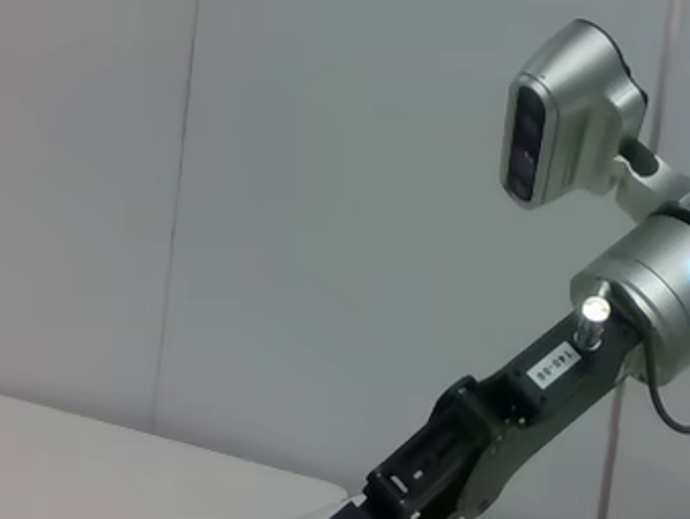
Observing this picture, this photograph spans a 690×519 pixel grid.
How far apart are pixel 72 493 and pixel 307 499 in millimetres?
161

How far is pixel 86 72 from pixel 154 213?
0.430 ft

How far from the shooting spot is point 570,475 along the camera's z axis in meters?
0.858

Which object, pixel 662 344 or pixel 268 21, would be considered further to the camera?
pixel 268 21

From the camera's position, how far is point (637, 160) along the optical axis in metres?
0.587

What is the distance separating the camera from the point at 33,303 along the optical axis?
1055 millimetres

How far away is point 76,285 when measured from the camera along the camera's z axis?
103.6 cm

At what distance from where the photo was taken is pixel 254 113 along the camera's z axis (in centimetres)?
95.5

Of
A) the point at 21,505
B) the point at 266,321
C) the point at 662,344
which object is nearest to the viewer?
the point at 662,344

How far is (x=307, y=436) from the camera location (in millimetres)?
949

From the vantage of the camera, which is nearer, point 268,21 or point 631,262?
point 631,262

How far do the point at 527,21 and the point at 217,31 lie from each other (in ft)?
0.822

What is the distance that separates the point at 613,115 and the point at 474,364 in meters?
0.351

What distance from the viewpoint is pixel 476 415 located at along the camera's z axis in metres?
0.496

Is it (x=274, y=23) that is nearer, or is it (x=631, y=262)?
(x=631, y=262)

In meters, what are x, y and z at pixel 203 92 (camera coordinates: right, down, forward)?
(-0.111, -0.131, 0.974)

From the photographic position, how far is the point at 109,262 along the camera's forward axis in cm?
102.1

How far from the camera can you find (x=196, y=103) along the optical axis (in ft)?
3.206

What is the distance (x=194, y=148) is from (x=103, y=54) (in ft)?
0.379

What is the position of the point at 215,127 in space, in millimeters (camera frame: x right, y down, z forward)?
(-101, -103, 971)

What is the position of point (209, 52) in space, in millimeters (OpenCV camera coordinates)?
(-106, -162, 969)

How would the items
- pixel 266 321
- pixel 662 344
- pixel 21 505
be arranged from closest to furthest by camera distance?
1. pixel 662 344
2. pixel 21 505
3. pixel 266 321

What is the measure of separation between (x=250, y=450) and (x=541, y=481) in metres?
0.235
